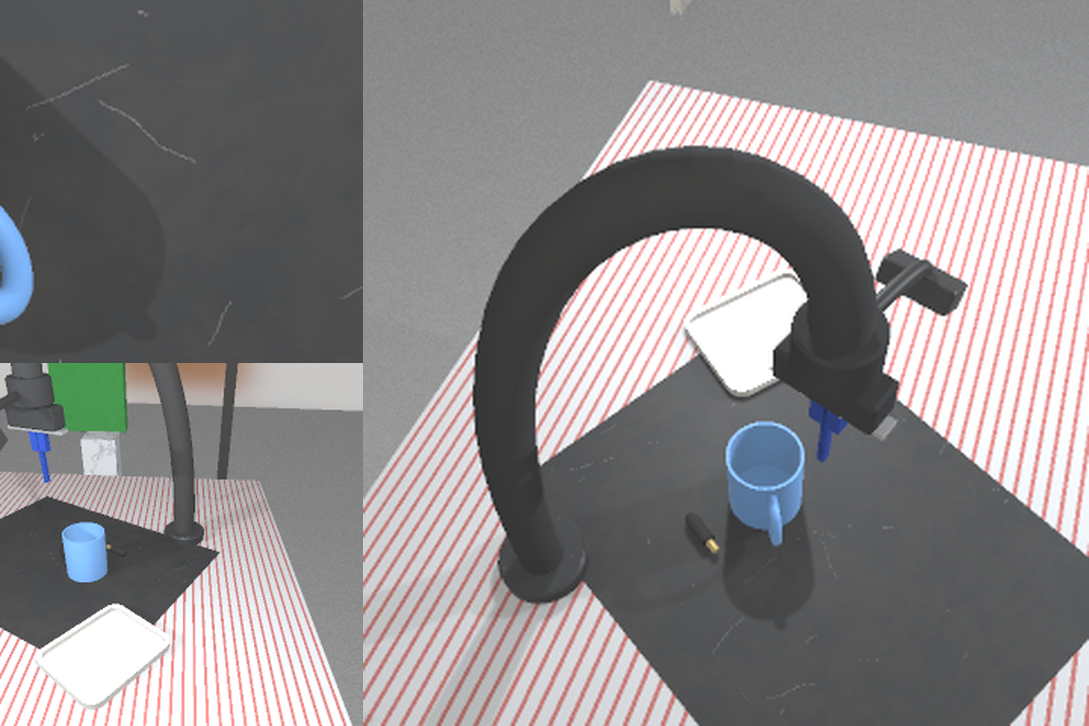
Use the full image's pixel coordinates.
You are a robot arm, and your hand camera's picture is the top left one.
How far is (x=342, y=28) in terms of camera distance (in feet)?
0.96

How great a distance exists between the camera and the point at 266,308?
13.48 inches

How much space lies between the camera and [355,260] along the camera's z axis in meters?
0.34

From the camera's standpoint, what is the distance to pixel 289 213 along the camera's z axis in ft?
1.06
